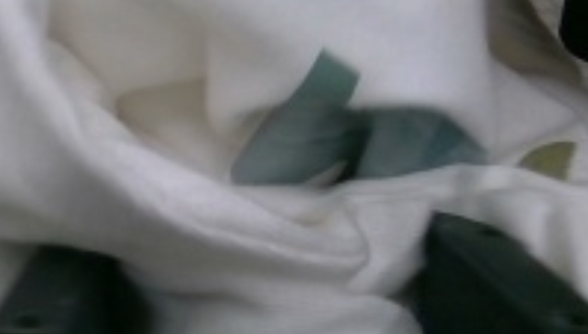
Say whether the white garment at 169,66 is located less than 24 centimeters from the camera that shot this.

yes

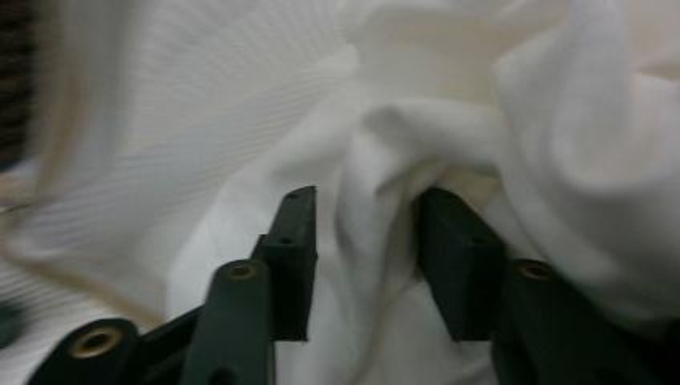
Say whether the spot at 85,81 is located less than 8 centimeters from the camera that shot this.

no

